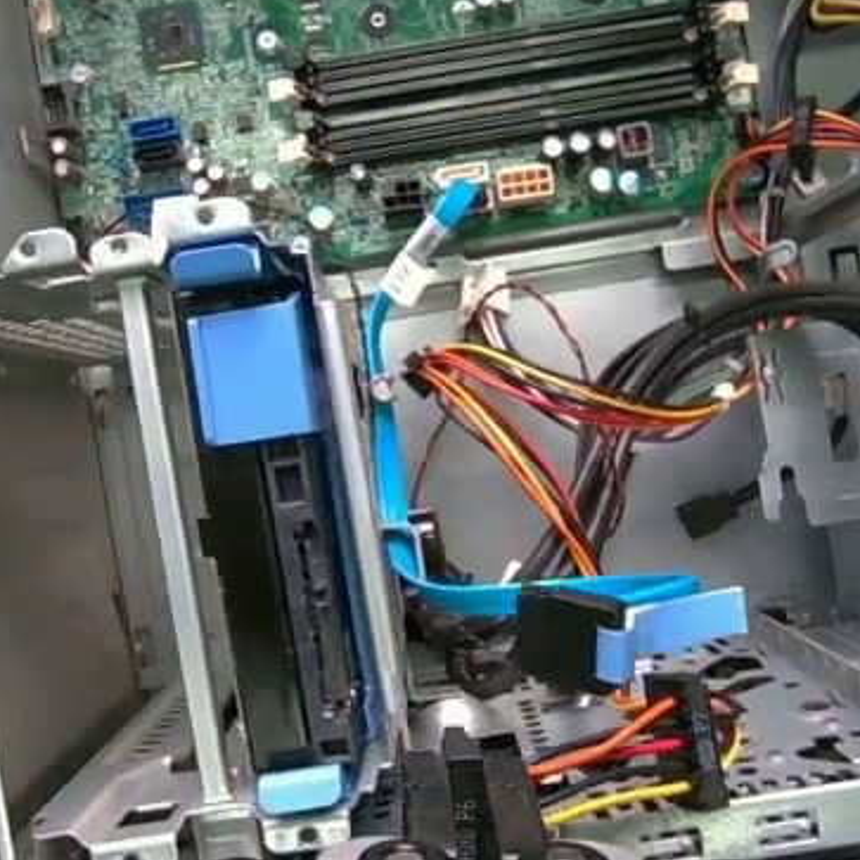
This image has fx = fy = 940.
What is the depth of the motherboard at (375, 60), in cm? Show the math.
Physical size ~ 24.1 cm
Edges: (39, 60), (740, 60)
Size in pixels = 740 - 39 = 701 px
Distance from the camera = focal length * physical size / size in pixels = 940 * 24.1 / 701 = 32.3 cm
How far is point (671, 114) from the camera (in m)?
0.325
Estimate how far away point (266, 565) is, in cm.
19.2
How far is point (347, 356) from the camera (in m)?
0.201
